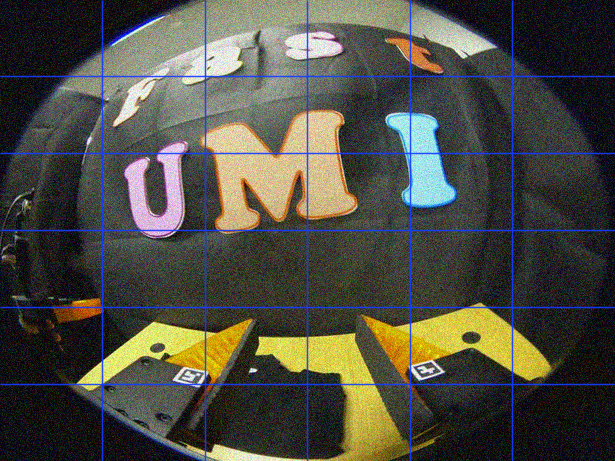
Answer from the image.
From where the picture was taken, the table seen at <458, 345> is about 329 millimetres away.
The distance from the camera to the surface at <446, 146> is 456 millimetres.
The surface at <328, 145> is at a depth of 476 millimetres.
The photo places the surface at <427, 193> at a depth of 479 millimetres.
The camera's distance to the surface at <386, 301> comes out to 515 millimetres.
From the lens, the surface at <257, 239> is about 508 millimetres away.
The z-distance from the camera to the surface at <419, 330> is 443 millimetres.
